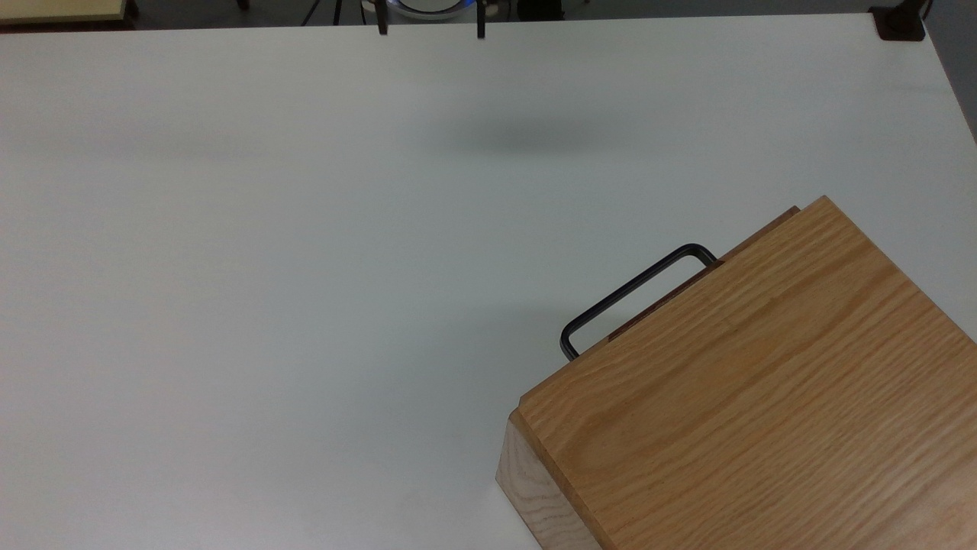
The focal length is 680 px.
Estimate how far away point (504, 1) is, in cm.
60.6
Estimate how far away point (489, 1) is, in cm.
60.7
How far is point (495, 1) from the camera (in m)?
0.613
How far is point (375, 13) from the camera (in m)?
0.634
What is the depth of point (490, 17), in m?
0.630
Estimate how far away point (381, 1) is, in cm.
62.0
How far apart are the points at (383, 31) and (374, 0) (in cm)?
3.7
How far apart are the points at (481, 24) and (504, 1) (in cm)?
3.6
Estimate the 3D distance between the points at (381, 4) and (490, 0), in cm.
10.0
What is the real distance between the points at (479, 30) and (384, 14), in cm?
9.0
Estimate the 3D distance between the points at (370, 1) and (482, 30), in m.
0.105
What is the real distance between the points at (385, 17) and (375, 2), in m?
0.021
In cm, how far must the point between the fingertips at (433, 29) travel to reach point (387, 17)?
4.4
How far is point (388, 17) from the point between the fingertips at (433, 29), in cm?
4.4
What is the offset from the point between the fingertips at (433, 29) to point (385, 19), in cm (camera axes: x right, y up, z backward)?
-4.4, 0.5, 1.3
